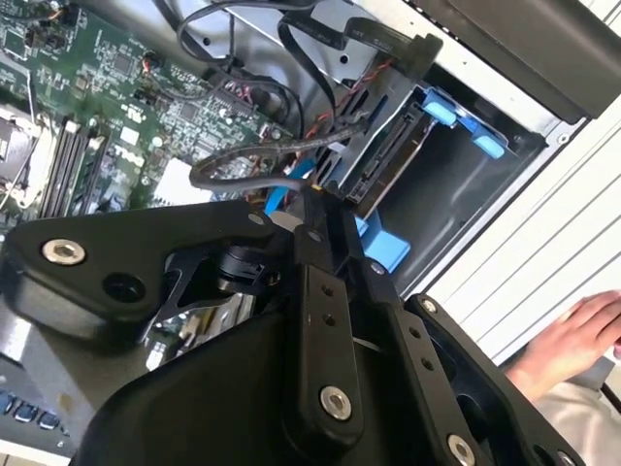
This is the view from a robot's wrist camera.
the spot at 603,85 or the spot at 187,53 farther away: The spot at 187,53.
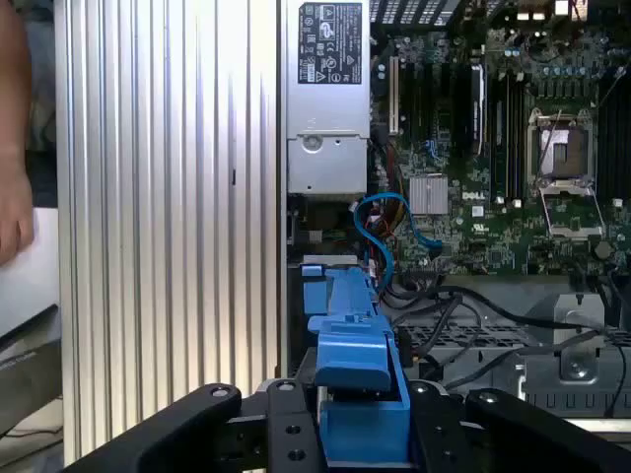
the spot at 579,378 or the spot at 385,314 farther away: The spot at 385,314.
